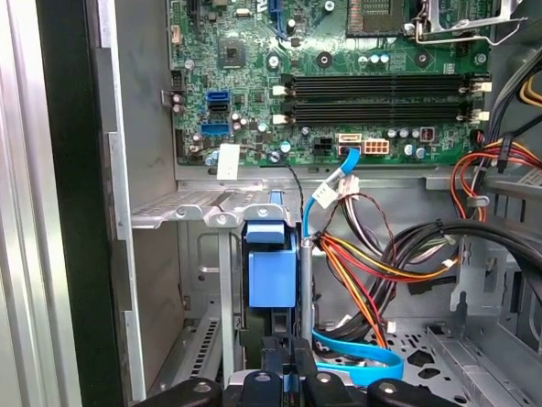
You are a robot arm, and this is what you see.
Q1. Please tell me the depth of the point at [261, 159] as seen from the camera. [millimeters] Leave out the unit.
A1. 295

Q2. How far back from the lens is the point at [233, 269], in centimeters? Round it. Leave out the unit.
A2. 17

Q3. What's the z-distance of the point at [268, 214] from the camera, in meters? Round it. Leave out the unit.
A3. 0.16

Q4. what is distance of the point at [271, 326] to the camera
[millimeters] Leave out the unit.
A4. 172

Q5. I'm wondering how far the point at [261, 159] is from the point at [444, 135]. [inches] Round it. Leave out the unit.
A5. 6

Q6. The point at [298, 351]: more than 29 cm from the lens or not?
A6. no

